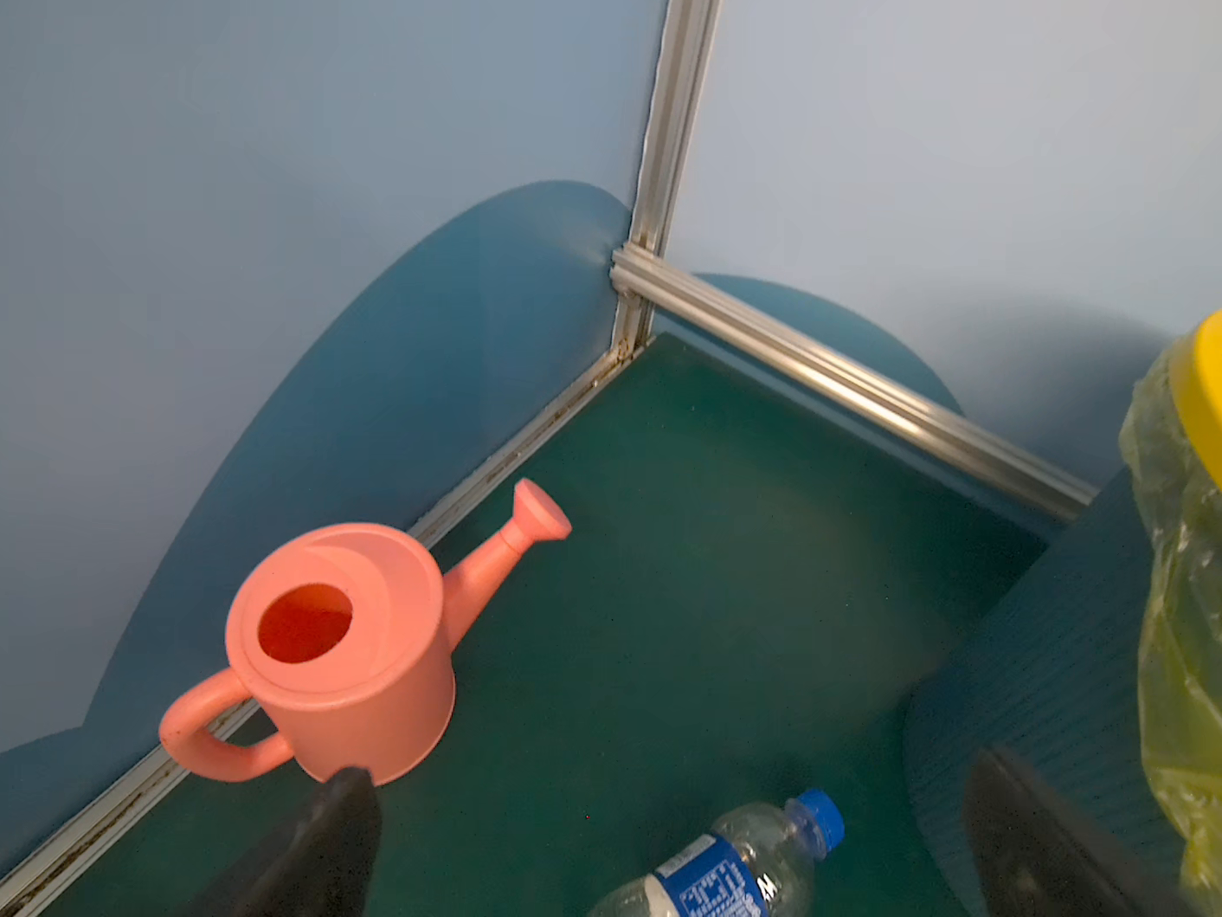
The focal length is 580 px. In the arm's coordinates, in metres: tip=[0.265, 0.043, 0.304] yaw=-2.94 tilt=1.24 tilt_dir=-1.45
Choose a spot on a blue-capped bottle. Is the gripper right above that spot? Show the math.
Blue-capped bottle: pixel (733, 867)
Spot straight below the gripper: below the picture
Gap right in the picture: about 0.096 m
Gap up in the picture: about 0.037 m
Picture right, in the arm's axes = (cos(yaw), sin(yaw)) = (cos(-2.94), sin(-2.94)) = (-0.980, -0.200)
Picture up, in the arm's axes = (-sin(yaw), cos(yaw)) = (0.200, -0.980)
Move = gap right * picture right + gap up * picture up = 0.096 * (-0.980, -0.200) + 0.037 * (0.200, -0.980) = (-0.087, -0.055) m
Goal = tip + move = (0.265, 0.043) + (-0.087, -0.055) = (0.178, -0.012) m
Distance to move = sqrt((-0.087)^2 + (-0.055)^2) = 0.103 m
Lined up (within 0.02 m)? 0.103 >= 0.02, so no
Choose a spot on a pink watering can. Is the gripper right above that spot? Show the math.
Pink watering can: pixel (346, 652)
Spot straight below the gripper: below the picture
Gap right in the picture: about -0.104 m
Gap up in the picture: about 0.097 m
Picture right, in the arm's axes = (cos(yaw), sin(yaw)) = (cos(-2.94), sin(-2.94)) = (-0.980, -0.200)
Picture up, in the arm's axes = (-sin(yaw), cos(yaw)) = (0.200, -0.980)
Move = gap right * picture right + gap up * picture up = -0.104 * (-0.980, -0.200) + 0.097 * (0.200, -0.980) = (0.121, -0.074) m
Goal = tip + move = (0.265, 0.043) + (0.121, -0.074) = (0.386, -0.031) m
Distance to move = sqrt(0.121^2 + (-0.074)^2) = 0.142 m
Lined up (within 0.02 m)? 0.142 >= 0.02, so no
